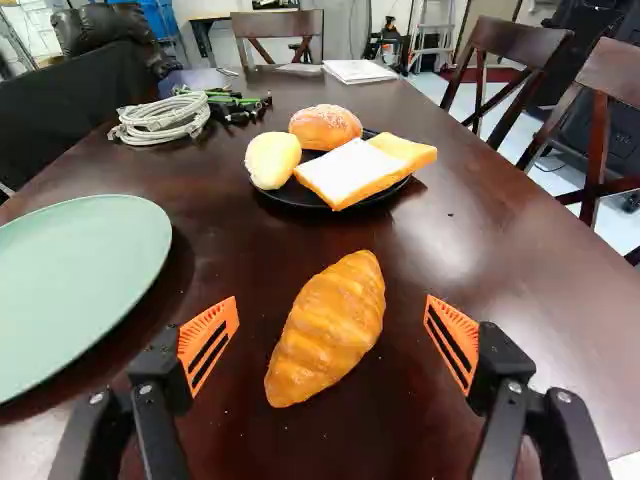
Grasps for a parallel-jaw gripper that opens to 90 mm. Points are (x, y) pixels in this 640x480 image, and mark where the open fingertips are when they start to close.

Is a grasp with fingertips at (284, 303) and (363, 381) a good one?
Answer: Yes

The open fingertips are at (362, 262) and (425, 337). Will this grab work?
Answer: No

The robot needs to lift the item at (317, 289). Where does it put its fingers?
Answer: [[289, 304], [393, 330]]

